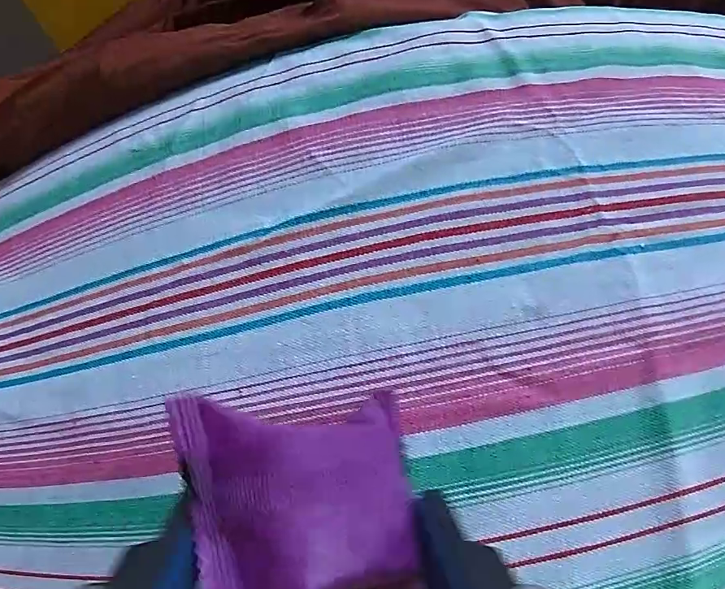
line length the surface at [220, 188] to the surface at [678, 492] (millimeters): 175
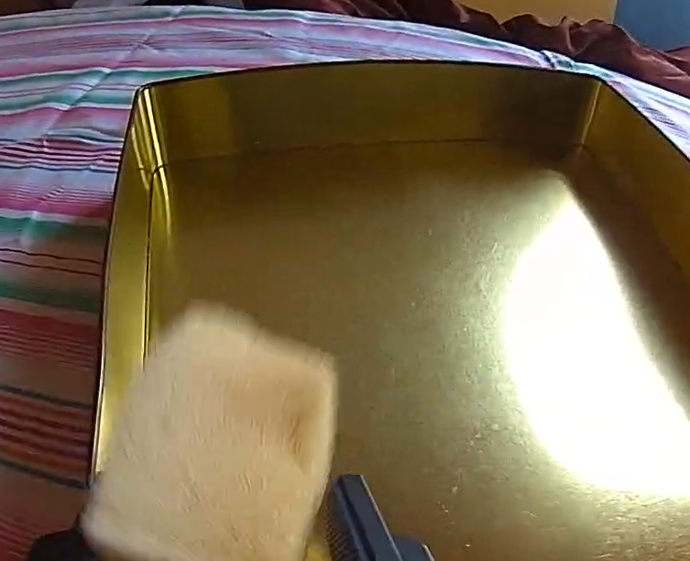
line length the surface at [587, 34] to the surface at [241, 194] (millimeters): 425
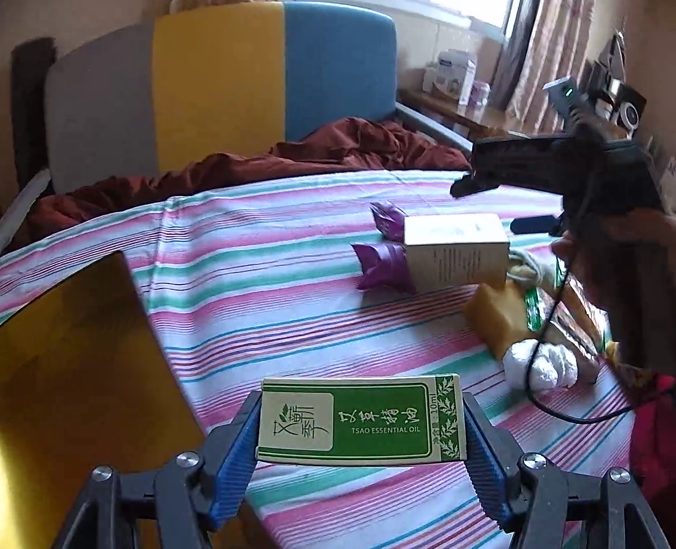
line length the surface at [500, 268] to the surface at [574, 191] (millimeters): 125
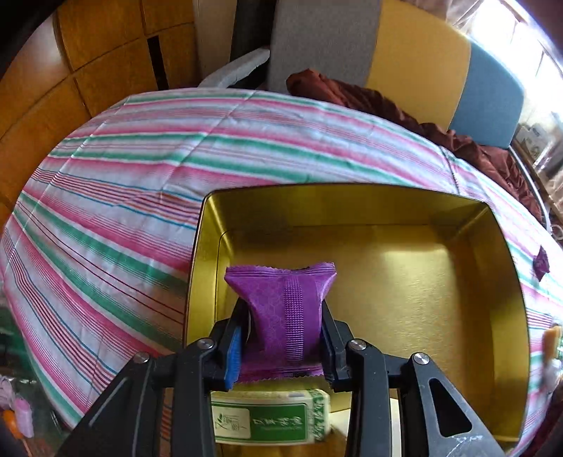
line length the surface at [134, 301] to the surface at [263, 131] (millimeters): 241
